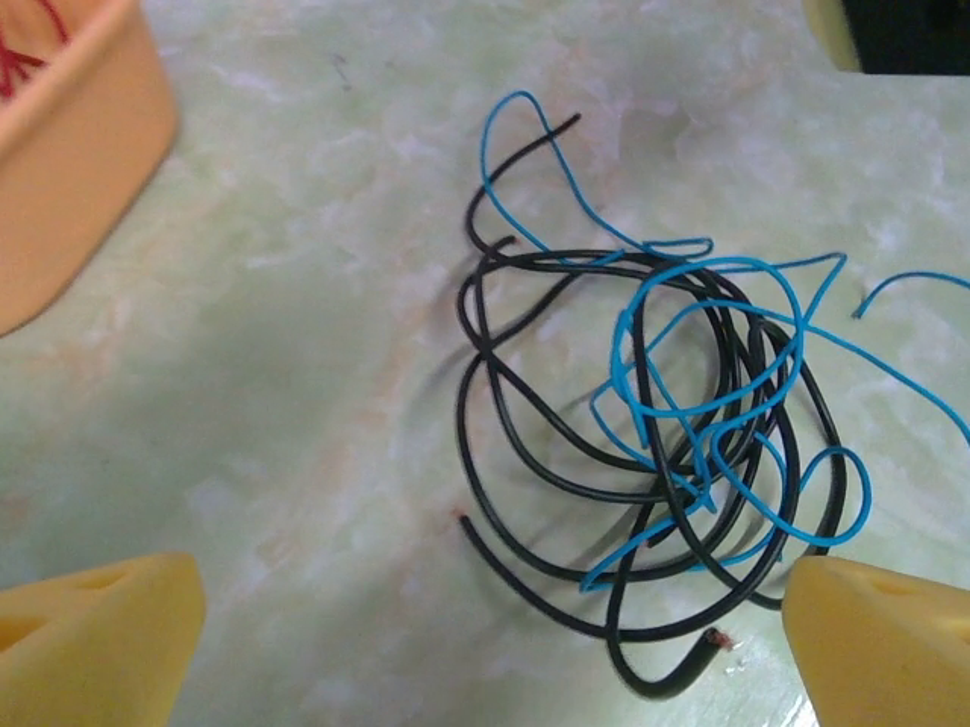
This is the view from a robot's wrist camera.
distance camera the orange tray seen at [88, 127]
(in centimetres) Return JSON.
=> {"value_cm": 18.3}
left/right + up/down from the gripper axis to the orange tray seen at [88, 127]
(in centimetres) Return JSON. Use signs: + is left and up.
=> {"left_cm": 12.7, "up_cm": 4.7}
